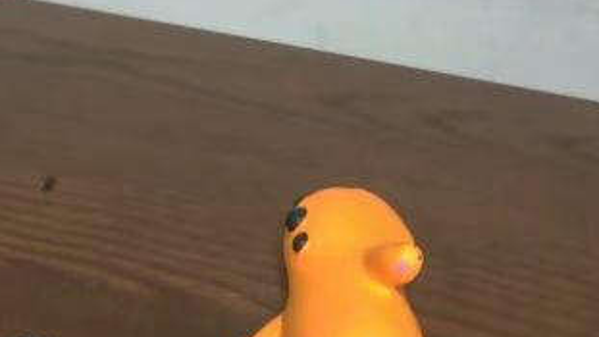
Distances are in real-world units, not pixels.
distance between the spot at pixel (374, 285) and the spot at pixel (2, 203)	237 millimetres
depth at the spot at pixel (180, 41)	594 millimetres
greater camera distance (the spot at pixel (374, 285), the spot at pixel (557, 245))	the spot at pixel (557, 245)
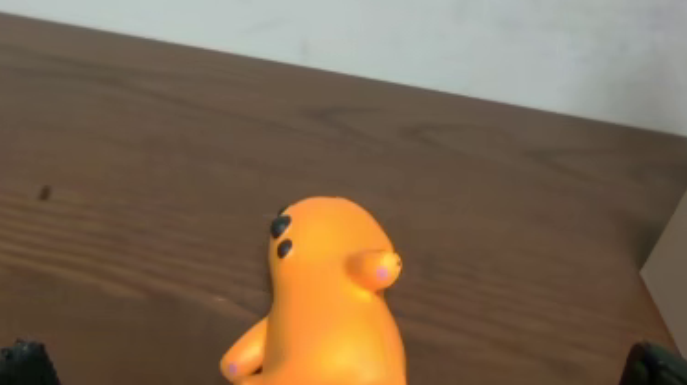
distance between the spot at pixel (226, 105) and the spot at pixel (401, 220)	195 millimetres
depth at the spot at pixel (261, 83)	563 millimetres
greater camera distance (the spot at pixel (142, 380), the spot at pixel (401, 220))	the spot at pixel (401, 220)
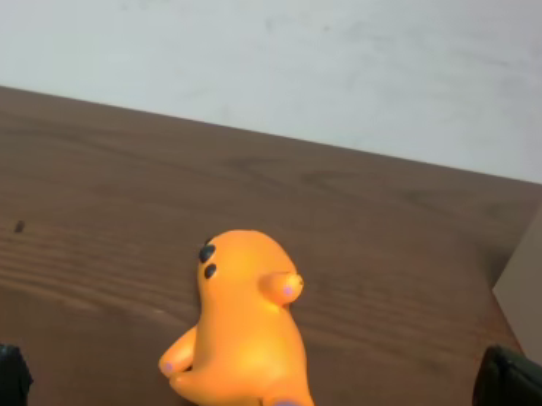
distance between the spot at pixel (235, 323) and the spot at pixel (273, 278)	34 millimetres
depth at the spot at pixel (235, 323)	245 millimetres
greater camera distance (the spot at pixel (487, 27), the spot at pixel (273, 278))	the spot at pixel (487, 27)
